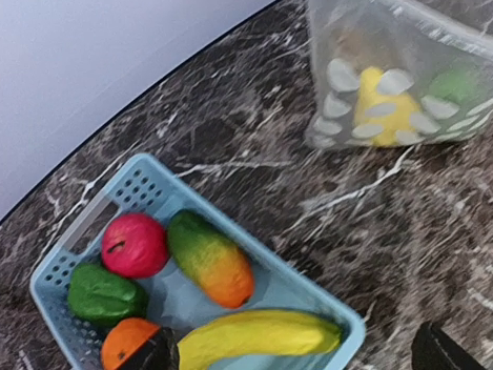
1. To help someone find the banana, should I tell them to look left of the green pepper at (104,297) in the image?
no
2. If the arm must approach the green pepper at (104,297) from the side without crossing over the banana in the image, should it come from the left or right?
left
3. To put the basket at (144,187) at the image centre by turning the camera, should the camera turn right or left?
left
